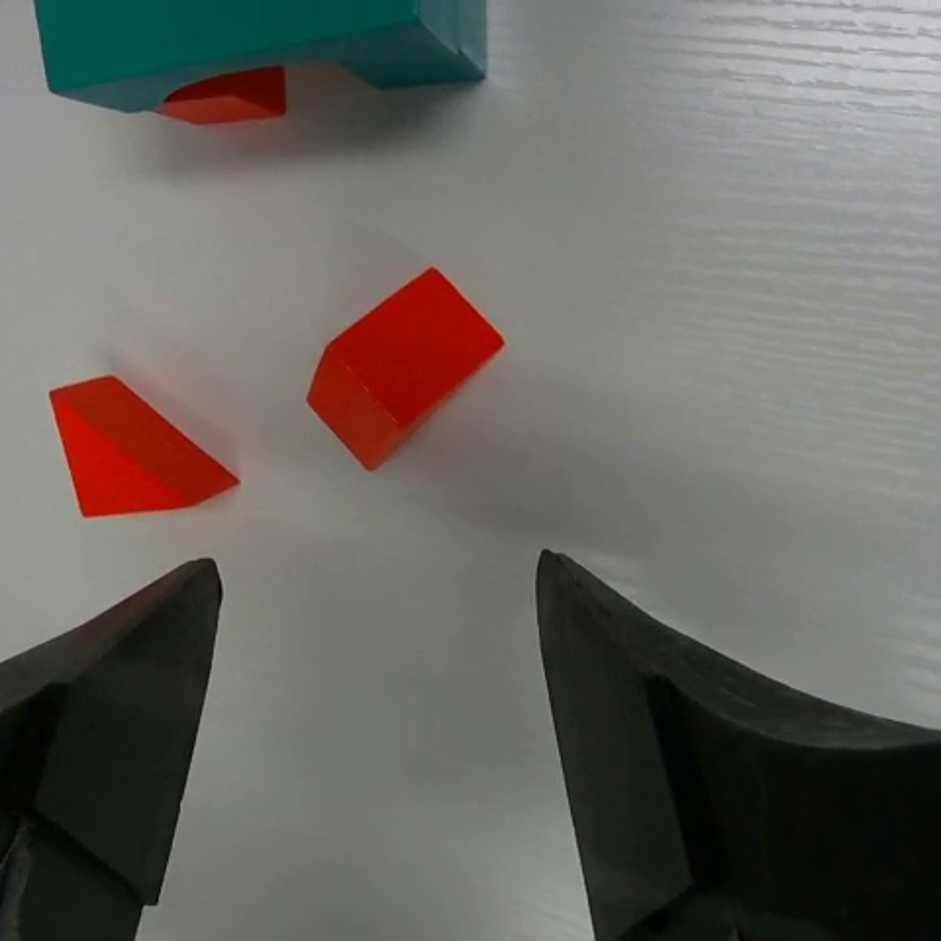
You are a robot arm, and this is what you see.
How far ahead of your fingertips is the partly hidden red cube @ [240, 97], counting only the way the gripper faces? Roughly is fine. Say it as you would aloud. Eighty-three millimetres.
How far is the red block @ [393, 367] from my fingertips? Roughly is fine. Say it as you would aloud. Forty-seven millimetres.
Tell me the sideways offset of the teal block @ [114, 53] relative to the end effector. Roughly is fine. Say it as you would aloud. Left: forty-seven millimetres.
